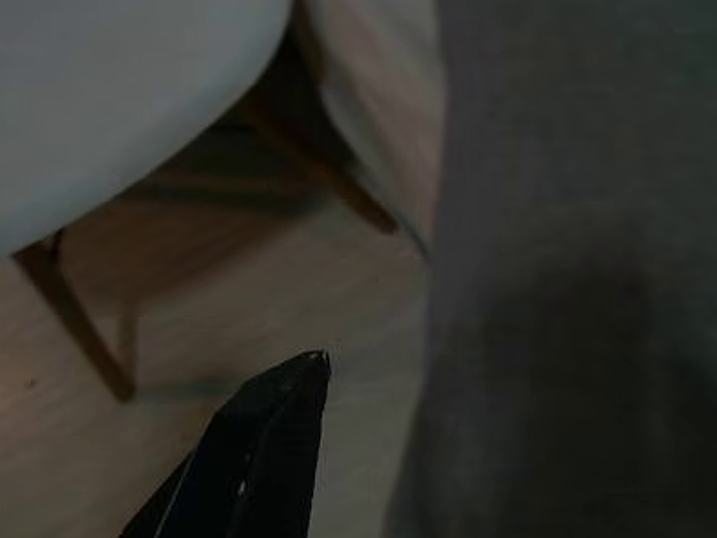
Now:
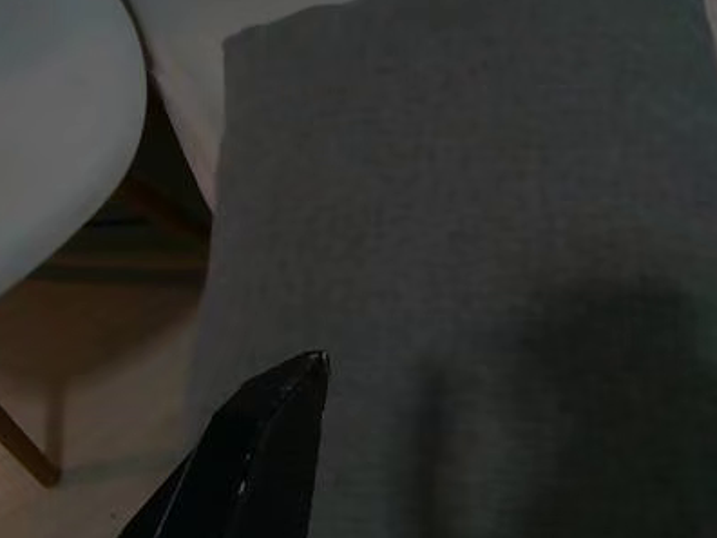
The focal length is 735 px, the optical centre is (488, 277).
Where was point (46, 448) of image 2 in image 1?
[121, 363]
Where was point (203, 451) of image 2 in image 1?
on the gripper
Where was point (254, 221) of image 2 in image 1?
[487, 93]
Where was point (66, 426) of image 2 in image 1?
[140, 343]
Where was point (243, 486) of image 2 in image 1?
on the gripper
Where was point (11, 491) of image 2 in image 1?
[83, 404]
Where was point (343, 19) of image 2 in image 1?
out of view
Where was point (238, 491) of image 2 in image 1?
on the gripper
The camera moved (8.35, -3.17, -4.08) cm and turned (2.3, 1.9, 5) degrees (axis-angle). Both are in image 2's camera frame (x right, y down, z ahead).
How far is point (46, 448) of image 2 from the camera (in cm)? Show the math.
Match in image 1: (121, 363)
Lens distortion: small
Without the rotation = (121, 363) rotated by (-2.3, -1.9, -5) degrees = (98, 428)
Shift in x = 98 − 46 = 52 px
Pixels from centre = 98 − 488 = -390 px
Depth = (focal length × move right − pixels from centre × move ahead) ÷ shift = (735 × 8.35 − (-390) × (-4.08)) ÷ 52 = (6137.25 − 1591.2) ÷ 52 = 4546.05 ÷ 52 = 87.4 cm
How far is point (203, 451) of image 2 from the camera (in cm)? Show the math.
Match in image 1: it moves with the camera, so can't triangulate
Depth ≈ 8.2 cm
